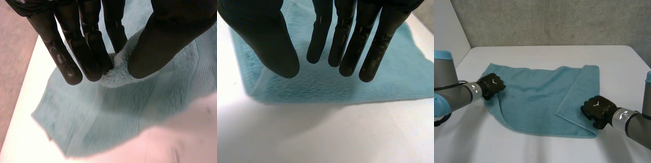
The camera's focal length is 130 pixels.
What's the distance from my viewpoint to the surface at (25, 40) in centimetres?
53.4

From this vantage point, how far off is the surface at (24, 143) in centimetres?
39.7

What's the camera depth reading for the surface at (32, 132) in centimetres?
39.0

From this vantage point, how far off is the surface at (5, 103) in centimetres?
49.1

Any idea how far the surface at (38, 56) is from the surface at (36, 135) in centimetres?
28.3

